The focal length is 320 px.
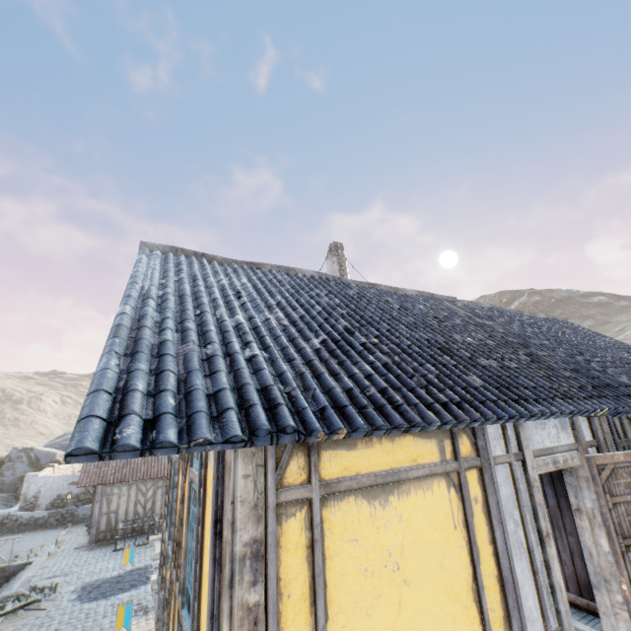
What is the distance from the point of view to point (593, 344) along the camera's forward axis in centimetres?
830

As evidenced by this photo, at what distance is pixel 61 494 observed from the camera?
2169 cm

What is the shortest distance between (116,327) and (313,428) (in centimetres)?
187

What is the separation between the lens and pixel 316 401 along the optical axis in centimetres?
248

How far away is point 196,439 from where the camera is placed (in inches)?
70.5

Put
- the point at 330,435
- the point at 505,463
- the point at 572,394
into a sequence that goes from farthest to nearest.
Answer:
the point at 572,394 → the point at 505,463 → the point at 330,435

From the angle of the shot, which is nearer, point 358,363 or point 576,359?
point 358,363

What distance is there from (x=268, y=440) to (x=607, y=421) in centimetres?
601

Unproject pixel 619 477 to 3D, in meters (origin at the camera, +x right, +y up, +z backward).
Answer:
(4.29, -2.29, -4.45)

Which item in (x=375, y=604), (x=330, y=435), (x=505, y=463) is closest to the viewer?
(x=330, y=435)

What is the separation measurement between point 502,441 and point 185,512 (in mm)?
4120

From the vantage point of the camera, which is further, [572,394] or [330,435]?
[572,394]

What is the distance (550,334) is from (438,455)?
6.49m

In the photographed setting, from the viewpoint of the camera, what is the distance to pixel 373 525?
2814 millimetres

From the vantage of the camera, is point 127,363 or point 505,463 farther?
point 505,463

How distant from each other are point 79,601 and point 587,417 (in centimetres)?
1687

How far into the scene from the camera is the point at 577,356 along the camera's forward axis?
643 centimetres

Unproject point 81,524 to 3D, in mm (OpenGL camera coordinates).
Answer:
(-15435, -13745, -20797)

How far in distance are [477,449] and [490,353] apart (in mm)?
1861

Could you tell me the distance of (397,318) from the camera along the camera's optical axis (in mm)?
5336

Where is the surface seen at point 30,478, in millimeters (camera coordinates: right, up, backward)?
(-19380, -11079, -21422)

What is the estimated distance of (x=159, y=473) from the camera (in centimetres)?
1914

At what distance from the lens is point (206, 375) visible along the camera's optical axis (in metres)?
2.47
